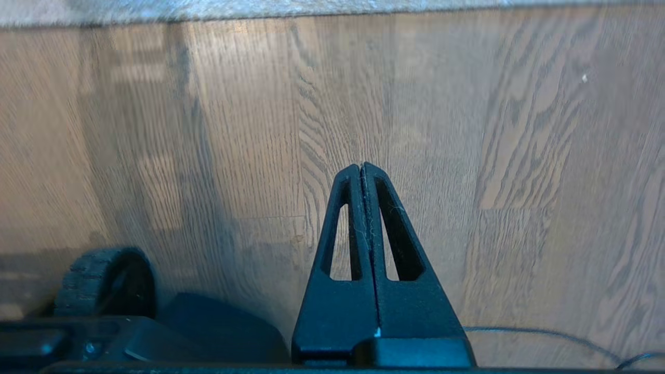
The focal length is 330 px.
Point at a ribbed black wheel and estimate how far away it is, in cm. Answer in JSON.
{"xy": [107, 281], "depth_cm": 43.4}
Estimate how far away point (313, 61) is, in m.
0.412
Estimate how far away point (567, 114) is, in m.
0.437
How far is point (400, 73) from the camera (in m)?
0.416
